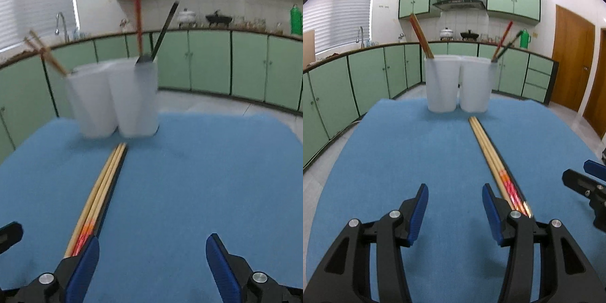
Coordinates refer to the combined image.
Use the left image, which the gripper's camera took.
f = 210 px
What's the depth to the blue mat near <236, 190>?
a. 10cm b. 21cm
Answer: b. 21cm
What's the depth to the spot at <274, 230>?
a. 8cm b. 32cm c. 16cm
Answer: c. 16cm
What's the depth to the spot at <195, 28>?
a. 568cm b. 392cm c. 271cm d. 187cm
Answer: d. 187cm
